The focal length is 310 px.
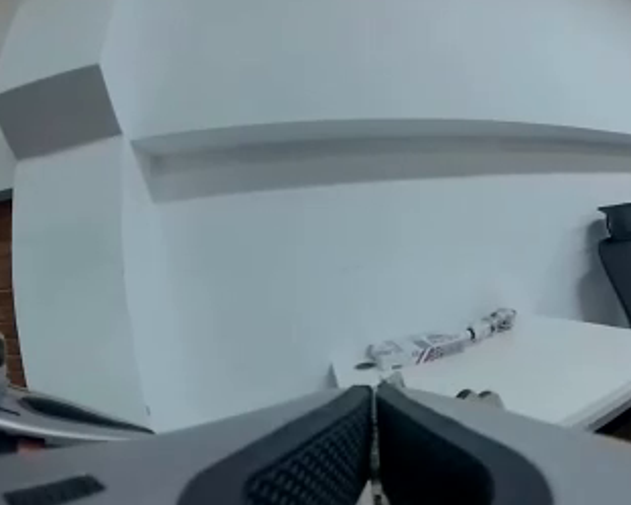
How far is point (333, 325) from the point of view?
3.216ft

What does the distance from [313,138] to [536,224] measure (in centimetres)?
95.4

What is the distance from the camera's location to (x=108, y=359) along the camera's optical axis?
74.6 centimetres

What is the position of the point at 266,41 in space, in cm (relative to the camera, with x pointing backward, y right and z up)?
(-85.3, -17.3, 65.7)

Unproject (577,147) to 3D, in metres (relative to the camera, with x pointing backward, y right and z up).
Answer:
(-1.096, 1.244, 0.511)

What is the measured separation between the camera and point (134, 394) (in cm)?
74.2

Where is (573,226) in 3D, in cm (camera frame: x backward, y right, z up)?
(-106.0, 113.0, 10.9)

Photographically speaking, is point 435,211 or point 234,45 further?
point 435,211

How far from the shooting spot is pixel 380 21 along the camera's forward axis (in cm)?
88.4

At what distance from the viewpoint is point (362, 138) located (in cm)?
102.4

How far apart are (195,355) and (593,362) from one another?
3.617 ft

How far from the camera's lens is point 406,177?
103.1 cm

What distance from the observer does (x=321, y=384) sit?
3.159 ft

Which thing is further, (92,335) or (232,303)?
(232,303)

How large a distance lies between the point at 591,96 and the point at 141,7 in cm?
187.5

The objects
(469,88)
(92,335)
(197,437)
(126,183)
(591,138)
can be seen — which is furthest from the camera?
(591,138)

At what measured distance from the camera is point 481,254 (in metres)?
1.025

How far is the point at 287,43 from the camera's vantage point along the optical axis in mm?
857

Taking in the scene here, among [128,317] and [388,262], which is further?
[388,262]

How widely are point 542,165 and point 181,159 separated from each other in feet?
4.722

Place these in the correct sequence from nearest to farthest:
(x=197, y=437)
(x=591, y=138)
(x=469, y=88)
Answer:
(x=197, y=437) → (x=469, y=88) → (x=591, y=138)

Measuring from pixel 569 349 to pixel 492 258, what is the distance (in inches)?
18.70

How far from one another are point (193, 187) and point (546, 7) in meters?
1.803
